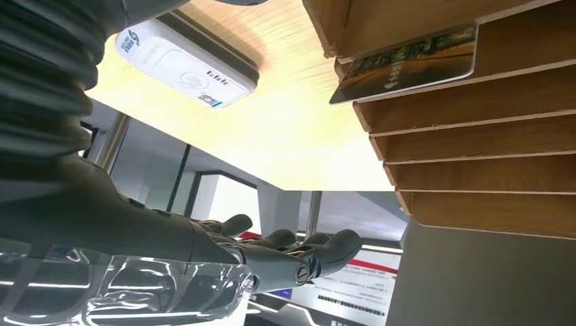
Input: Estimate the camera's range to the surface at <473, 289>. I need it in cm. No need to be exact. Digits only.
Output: 26
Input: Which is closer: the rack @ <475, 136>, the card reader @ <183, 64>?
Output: rack
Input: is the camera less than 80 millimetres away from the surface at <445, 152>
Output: No
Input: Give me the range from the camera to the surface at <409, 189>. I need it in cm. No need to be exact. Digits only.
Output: 20
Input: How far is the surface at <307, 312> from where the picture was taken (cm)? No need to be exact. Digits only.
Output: 666
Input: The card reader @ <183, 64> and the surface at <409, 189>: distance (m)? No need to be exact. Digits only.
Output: 0.23
